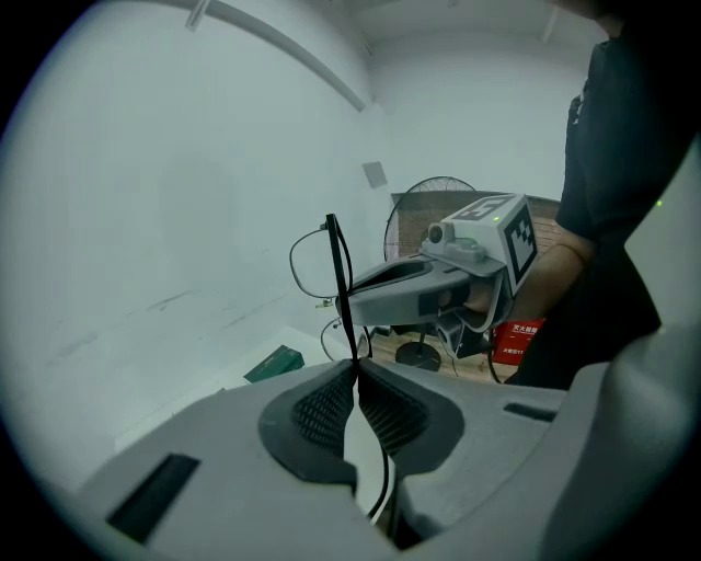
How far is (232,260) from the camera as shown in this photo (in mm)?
476

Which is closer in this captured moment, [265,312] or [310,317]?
[265,312]

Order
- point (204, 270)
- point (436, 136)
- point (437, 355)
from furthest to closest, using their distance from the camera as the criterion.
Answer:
point (437, 355) → point (436, 136) → point (204, 270)

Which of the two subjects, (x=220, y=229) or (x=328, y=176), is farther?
(x=328, y=176)

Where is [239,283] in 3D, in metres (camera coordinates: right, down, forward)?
(-0.390, 0.015, 0.507)

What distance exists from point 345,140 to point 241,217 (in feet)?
2.943

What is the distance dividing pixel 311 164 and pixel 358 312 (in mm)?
859

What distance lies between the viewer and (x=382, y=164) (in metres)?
1.210

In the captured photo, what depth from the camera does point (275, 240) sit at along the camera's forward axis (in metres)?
0.619

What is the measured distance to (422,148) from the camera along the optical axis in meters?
1.050

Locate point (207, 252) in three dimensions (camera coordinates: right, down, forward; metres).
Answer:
(-0.436, -0.079, 0.402)

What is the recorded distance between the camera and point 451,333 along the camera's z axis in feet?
0.469

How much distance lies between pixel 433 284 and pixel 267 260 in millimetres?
624

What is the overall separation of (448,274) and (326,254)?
83.6cm

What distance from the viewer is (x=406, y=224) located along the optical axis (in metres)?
1.442

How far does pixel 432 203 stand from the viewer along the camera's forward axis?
1255 millimetres

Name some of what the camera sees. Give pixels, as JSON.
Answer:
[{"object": "thin black glasses", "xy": [330, 279]}]

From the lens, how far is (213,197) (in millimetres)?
385
